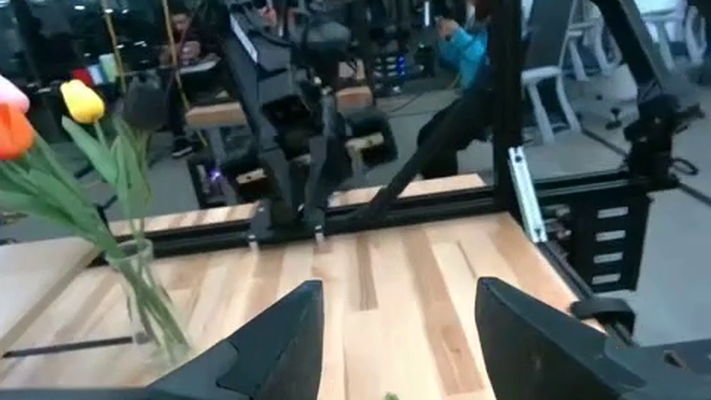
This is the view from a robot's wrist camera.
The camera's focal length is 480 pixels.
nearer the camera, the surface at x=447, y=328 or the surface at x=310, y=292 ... the surface at x=310, y=292
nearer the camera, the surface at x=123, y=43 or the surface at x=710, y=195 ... the surface at x=710, y=195
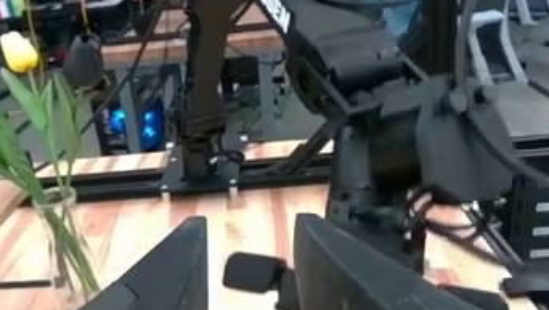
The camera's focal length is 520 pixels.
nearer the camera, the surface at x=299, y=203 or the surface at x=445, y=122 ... the surface at x=445, y=122
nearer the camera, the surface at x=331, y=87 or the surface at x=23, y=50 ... the surface at x=331, y=87
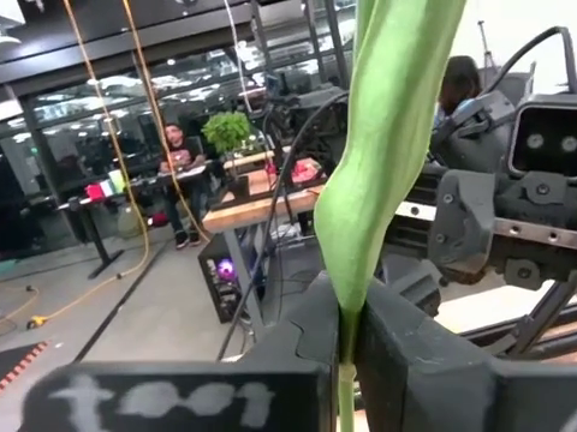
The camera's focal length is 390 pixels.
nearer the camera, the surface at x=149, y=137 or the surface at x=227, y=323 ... the surface at x=227, y=323
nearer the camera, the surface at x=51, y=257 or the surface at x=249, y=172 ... the surface at x=249, y=172
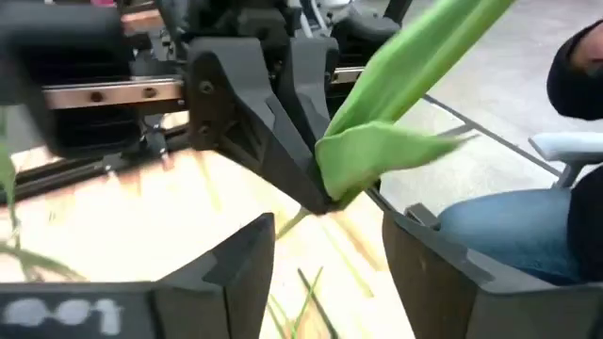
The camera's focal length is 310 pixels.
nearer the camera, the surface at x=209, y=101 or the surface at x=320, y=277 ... the surface at x=209, y=101
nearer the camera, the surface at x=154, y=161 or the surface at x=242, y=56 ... the surface at x=242, y=56
